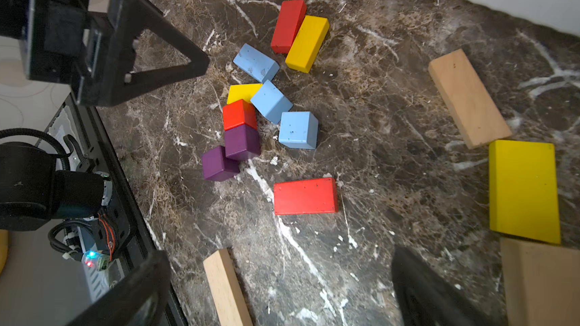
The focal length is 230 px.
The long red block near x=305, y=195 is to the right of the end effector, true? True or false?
True
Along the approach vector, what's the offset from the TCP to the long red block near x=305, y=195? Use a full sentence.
In the gripper's forward direction, the gap from the tips to the long red block near x=305, y=195 measures 0.105 metres.
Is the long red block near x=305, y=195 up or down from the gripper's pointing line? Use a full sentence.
In gripper coordinates, pointing straight at the long red block near x=305, y=195 requires the gripper to move down.
